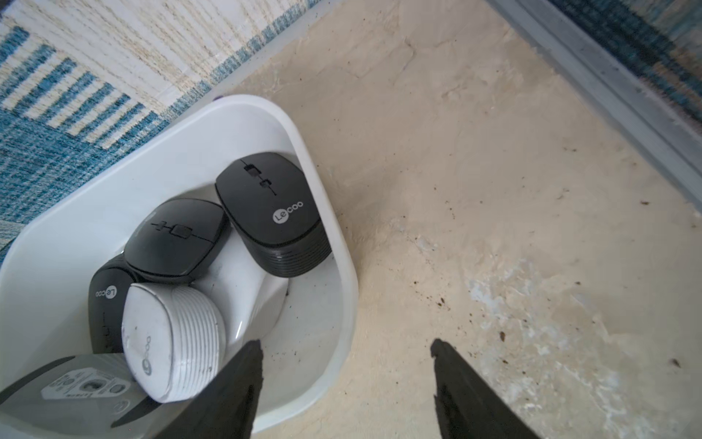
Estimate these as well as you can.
Input: I need the distance from the fingertips to the black mouse near x=176, y=241. Measure in cm. Leave out the unit.
Output: 13.5
